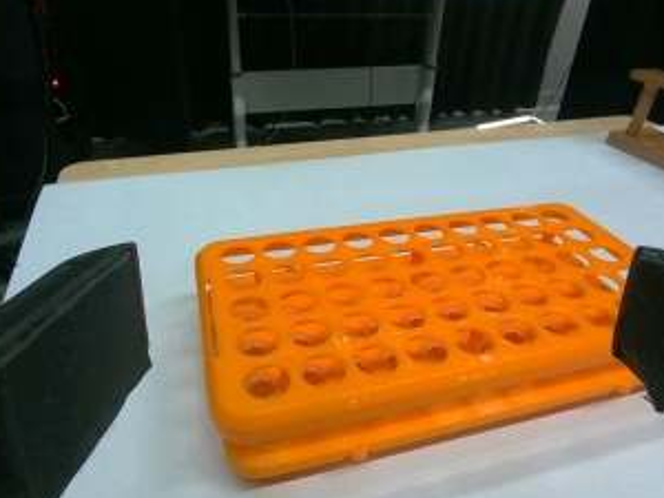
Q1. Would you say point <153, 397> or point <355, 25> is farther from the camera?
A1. point <355, 25>

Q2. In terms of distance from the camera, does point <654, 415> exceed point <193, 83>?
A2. no

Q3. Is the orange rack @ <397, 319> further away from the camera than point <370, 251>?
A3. no

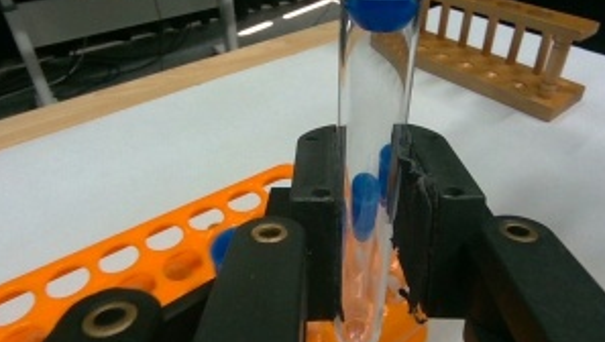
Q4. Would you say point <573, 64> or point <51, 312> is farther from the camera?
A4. point <573, 64>

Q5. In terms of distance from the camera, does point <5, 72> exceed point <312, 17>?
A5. no

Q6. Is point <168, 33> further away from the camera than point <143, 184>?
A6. yes

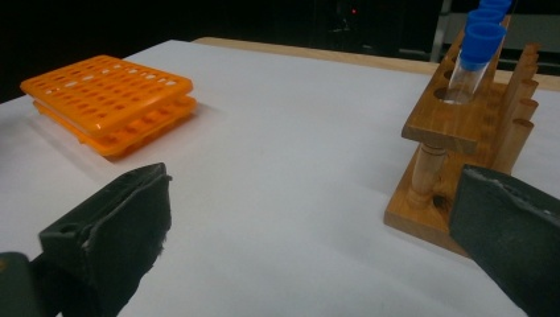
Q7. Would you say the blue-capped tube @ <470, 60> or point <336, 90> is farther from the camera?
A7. point <336, 90>

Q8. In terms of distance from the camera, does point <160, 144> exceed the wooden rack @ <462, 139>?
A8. yes

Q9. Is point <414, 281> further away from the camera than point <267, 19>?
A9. no

